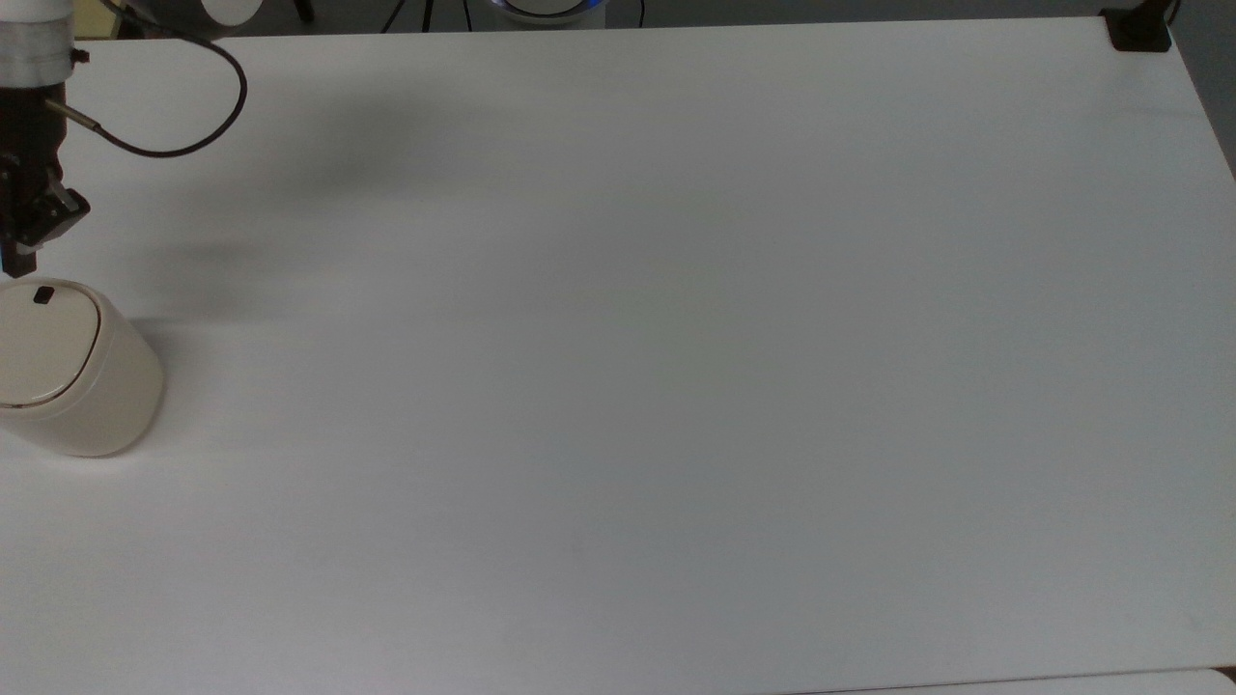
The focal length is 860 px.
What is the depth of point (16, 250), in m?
0.700
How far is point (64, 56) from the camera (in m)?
0.615
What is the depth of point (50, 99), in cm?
62.9
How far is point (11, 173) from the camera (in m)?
0.649
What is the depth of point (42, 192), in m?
0.660
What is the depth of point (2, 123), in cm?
61.1
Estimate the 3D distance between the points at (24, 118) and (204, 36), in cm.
13.9
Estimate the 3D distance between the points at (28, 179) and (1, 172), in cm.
1.8
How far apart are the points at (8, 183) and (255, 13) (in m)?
0.228
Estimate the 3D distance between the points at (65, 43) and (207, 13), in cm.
10.7
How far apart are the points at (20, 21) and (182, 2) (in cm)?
10.3
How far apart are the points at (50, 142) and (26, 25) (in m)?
0.094
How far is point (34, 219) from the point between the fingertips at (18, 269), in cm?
5.4
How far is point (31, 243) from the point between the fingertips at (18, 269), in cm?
5.6
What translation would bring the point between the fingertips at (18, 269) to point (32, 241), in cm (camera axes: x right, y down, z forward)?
3.9, -1.8, -4.0
